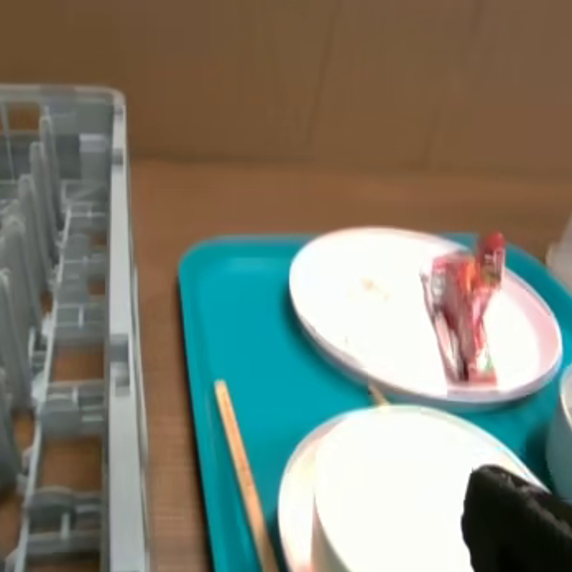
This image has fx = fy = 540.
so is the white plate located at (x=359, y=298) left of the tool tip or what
No.
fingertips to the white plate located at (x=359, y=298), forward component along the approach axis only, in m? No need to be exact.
0.29 meters.
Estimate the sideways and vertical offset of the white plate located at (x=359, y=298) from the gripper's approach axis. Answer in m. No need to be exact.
Right 0.11 meters; down 0.10 meters.
